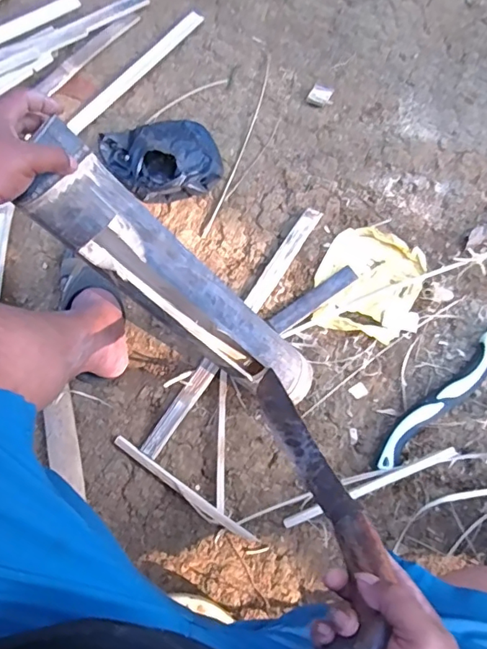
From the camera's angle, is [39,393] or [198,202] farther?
[198,202]

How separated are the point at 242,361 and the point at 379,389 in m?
0.238

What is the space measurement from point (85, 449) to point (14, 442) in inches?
14.80

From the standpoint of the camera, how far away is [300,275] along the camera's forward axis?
33.49 inches

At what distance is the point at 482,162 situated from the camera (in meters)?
0.920

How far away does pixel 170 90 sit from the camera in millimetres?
1010

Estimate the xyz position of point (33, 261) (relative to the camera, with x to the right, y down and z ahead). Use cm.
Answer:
(-36.9, -10.9, 87.3)

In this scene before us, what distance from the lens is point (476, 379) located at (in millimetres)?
761

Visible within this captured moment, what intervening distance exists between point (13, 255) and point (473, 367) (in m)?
0.782

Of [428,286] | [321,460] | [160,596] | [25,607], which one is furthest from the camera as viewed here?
[428,286]

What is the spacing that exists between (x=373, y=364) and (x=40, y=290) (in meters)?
0.570

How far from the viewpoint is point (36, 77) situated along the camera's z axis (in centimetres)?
95.4

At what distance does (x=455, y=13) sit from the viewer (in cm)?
105.6

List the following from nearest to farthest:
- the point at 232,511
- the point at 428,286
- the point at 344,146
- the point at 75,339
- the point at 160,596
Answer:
the point at 160,596, the point at 75,339, the point at 232,511, the point at 428,286, the point at 344,146

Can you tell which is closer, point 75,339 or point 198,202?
point 75,339

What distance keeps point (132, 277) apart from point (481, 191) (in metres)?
0.673

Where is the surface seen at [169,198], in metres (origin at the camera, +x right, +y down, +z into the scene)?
(-0.132, -0.219, 0.888)

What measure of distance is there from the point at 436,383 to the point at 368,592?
1.606 ft

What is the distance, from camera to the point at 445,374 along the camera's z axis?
2.556ft

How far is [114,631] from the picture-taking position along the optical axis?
0.955ft

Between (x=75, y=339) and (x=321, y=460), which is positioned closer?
(x=321, y=460)

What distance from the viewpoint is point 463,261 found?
0.828m

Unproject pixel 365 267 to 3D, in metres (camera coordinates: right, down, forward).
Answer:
(0.203, -0.093, 0.847)
